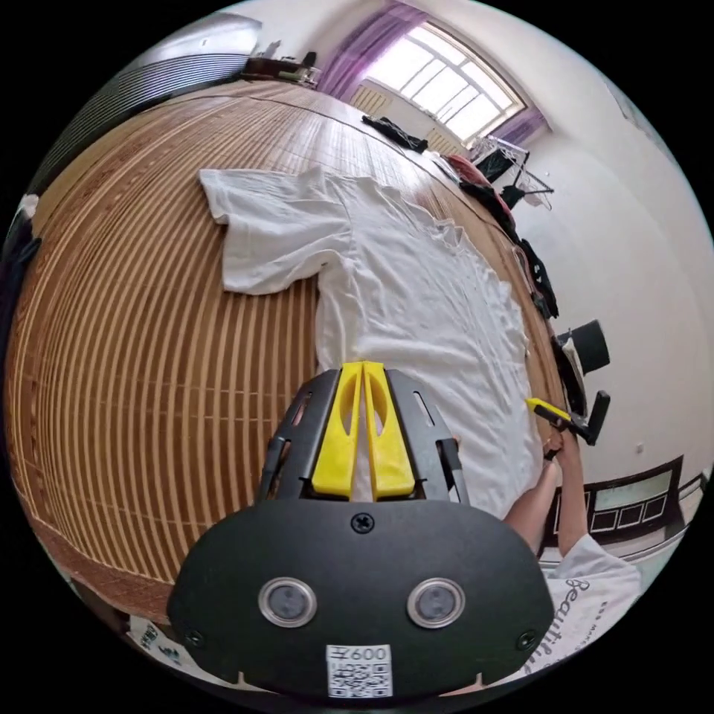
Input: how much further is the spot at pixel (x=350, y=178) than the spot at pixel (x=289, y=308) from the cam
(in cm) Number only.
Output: 10.8
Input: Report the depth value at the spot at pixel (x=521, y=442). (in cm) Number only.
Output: 34.9
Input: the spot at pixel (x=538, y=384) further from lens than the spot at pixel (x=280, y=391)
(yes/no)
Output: Yes
